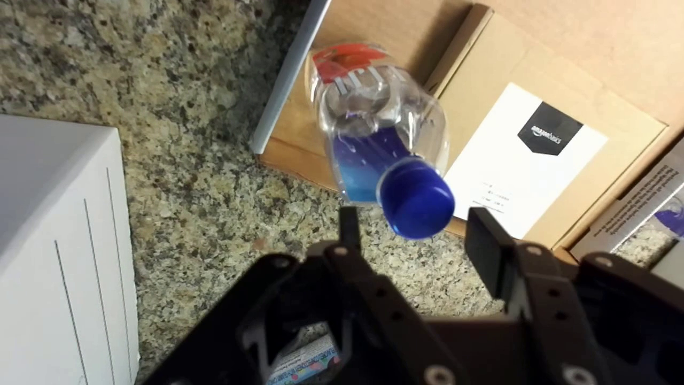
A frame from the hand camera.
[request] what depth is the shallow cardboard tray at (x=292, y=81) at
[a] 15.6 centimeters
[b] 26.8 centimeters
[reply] b
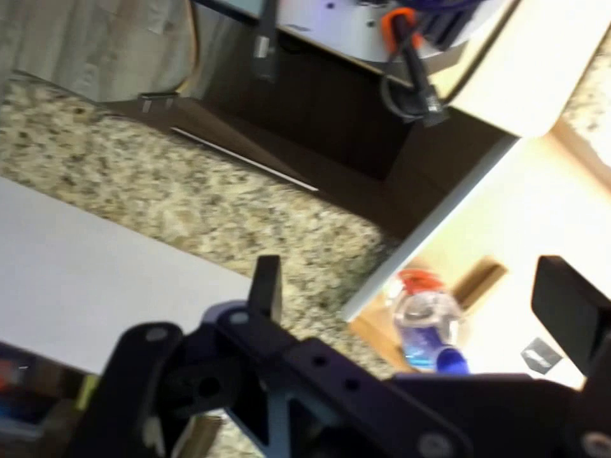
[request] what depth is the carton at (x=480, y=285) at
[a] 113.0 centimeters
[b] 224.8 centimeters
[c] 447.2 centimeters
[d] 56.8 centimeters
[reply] d
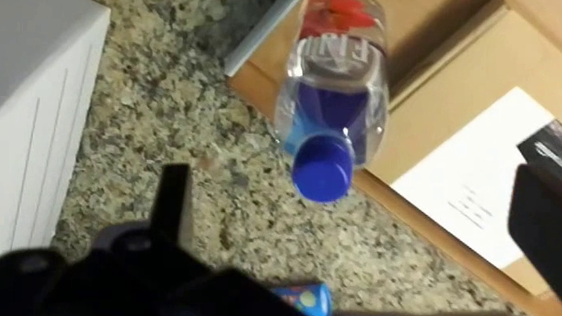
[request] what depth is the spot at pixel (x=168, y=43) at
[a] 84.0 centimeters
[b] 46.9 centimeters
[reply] b
